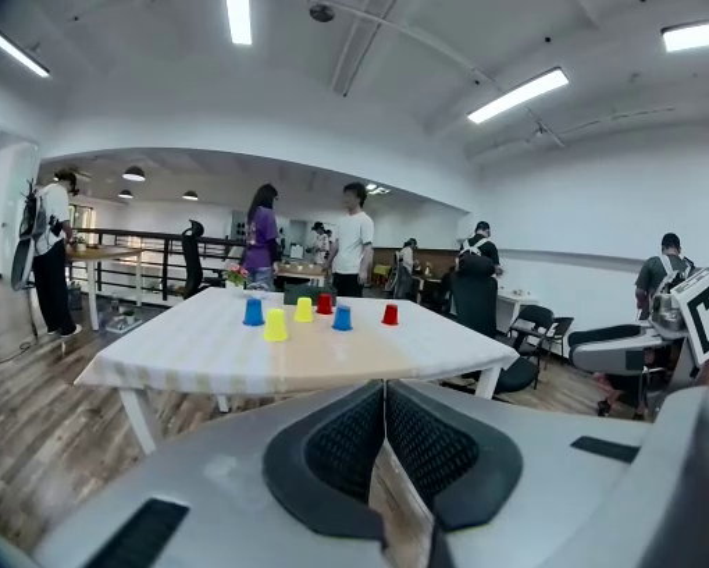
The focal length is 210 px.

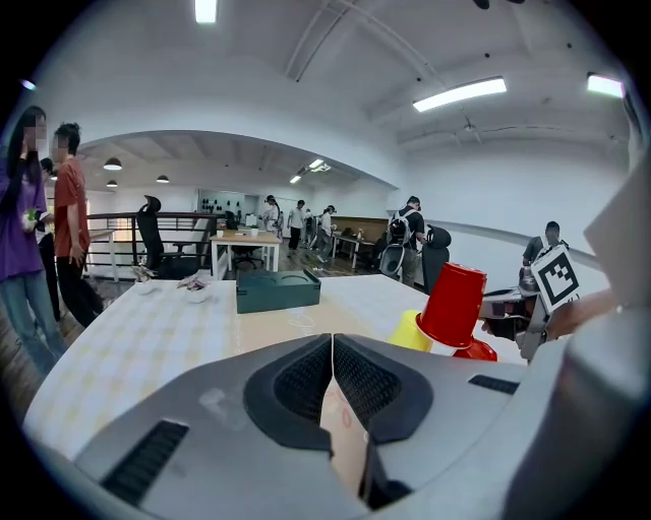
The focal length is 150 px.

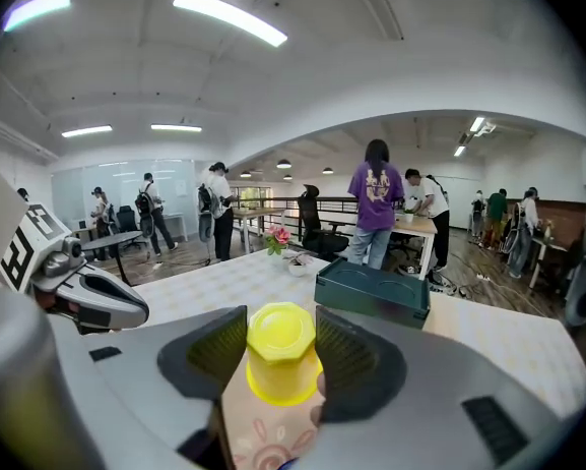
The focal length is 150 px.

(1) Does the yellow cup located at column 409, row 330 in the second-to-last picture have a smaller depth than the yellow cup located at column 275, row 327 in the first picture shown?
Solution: yes
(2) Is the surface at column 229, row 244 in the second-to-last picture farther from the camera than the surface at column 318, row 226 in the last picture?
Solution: no
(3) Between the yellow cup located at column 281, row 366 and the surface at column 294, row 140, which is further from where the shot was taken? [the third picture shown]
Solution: the surface at column 294, row 140
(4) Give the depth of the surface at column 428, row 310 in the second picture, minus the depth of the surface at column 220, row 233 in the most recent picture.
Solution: -6.4 feet
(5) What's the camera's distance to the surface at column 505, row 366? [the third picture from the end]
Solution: 2.0 feet
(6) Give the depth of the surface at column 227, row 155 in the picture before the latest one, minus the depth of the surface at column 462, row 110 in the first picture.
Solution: 5.6 feet
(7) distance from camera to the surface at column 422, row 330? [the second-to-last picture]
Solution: 0.5 feet
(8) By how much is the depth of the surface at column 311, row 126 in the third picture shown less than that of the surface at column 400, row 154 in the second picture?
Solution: 1.8 feet
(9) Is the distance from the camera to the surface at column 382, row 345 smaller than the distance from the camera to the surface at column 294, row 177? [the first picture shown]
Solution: yes
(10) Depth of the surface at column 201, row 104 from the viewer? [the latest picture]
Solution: 8.7 feet
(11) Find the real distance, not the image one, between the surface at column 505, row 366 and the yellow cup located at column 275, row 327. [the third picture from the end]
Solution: 2.5 feet
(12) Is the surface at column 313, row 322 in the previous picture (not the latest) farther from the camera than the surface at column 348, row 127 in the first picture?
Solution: no
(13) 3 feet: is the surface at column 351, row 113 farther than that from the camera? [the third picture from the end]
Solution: yes
